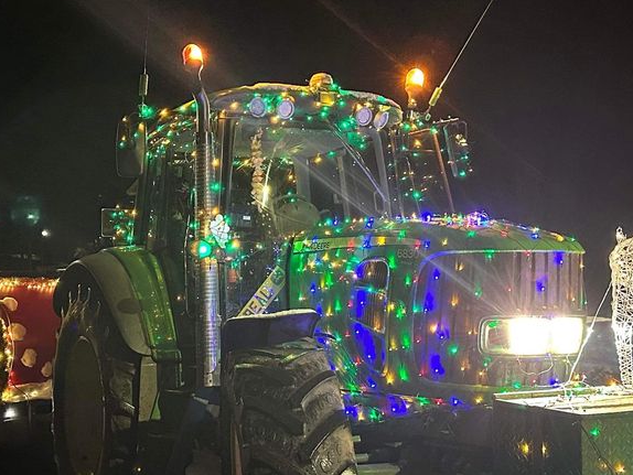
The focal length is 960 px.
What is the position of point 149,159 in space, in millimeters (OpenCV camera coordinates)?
(-1257, -587, 7221)

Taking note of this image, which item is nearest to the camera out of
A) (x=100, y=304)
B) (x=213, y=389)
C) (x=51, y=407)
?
(x=213, y=389)

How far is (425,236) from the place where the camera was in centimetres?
529

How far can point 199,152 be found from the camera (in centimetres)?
569

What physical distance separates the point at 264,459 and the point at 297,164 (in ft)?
9.17

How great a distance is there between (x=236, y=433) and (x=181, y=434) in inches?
51.6

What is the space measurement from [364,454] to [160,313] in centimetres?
185

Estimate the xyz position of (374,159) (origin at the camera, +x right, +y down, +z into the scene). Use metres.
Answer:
(0.39, -0.53, 6.61)

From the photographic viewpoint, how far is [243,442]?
444cm

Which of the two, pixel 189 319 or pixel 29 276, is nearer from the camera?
pixel 189 319

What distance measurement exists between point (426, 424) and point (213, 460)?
5.33m

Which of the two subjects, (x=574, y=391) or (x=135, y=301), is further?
(x=135, y=301)

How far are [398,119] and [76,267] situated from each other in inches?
103

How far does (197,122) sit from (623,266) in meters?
4.13

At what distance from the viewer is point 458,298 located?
5166mm

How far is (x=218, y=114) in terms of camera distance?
620 centimetres

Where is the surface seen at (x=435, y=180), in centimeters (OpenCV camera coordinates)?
(80, -39, 659)

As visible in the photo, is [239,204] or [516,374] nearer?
[516,374]

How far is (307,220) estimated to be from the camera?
21.4ft

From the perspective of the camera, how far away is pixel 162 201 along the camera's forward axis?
23.1ft

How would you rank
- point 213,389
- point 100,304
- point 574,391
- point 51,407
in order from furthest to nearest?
1. point 51,407
2. point 100,304
3. point 213,389
4. point 574,391

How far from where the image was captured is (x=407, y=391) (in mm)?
5218

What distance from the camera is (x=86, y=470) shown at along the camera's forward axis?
7.36 m
